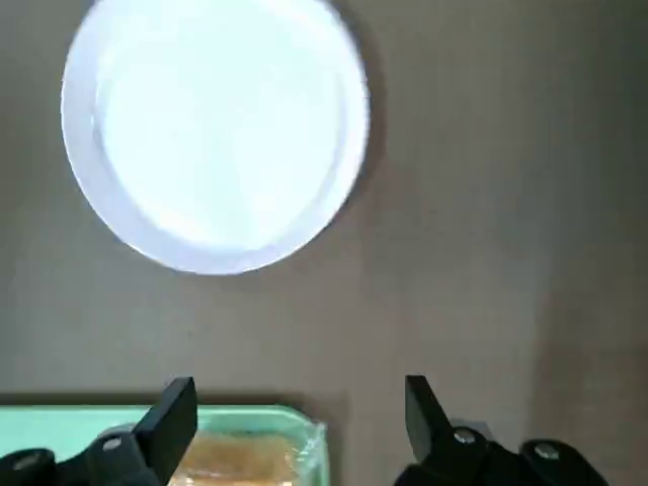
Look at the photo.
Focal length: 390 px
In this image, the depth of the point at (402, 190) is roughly 252 mm.
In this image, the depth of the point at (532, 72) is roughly 237 mm.
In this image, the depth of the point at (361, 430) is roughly 277 mm.
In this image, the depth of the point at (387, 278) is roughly 261 mm.
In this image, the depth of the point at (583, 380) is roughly 261 mm.
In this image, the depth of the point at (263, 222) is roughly 254 mm.
